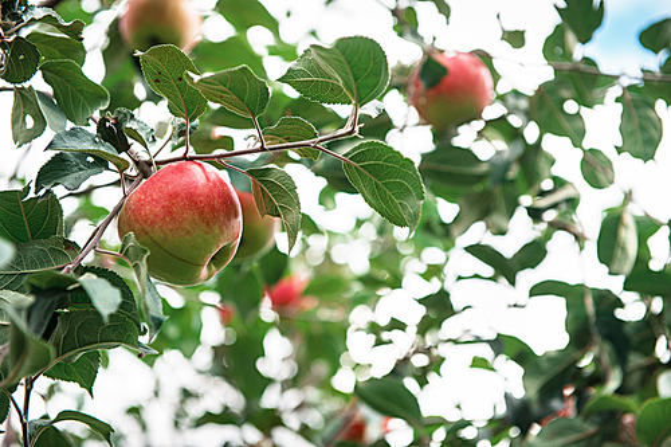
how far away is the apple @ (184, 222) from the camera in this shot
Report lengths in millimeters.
approx. 474 millimeters
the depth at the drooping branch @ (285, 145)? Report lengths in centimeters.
approx. 46.4 centimeters
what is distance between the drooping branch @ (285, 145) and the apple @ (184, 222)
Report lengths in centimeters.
approx. 7.7 centimeters
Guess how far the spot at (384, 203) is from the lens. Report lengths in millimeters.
approx. 481 millimeters
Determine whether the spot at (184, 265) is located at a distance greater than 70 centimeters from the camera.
nope
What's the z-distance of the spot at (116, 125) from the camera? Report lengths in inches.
approx. 18.4 inches
